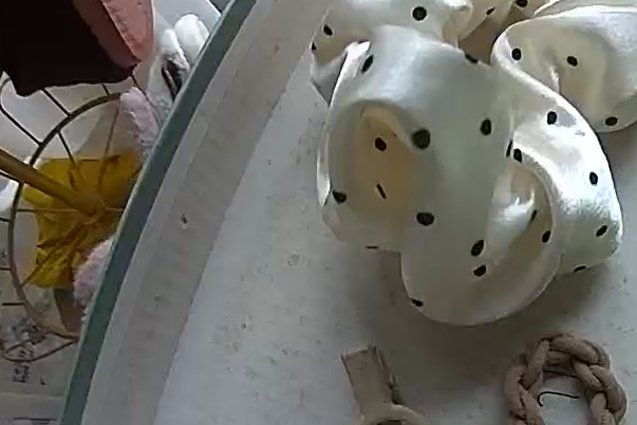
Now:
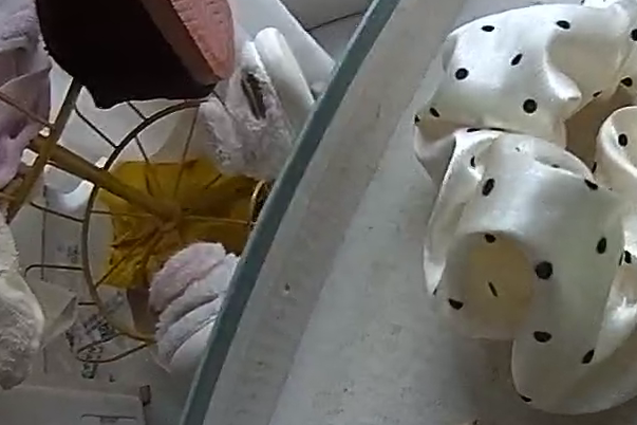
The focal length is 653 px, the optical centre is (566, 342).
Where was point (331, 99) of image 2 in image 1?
[229, 25]
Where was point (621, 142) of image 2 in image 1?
[515, 55]
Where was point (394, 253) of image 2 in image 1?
[293, 183]
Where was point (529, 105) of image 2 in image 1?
[419, 12]
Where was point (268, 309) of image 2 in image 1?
[166, 239]
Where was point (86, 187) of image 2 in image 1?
[11, 187]
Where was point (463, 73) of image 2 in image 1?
out of view
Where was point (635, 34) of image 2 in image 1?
out of view
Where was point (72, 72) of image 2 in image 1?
out of view
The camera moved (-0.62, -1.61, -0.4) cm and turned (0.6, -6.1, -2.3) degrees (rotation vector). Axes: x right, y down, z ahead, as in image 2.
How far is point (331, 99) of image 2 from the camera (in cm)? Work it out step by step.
Match in image 1: (229, 25)
Lens distortion: too large to triangulate
Depth ≈ 12.2 cm
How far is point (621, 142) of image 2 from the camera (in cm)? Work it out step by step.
Match in image 1: (515, 55)
Lens distortion: too large to triangulate
Depth ≈ 12.3 cm
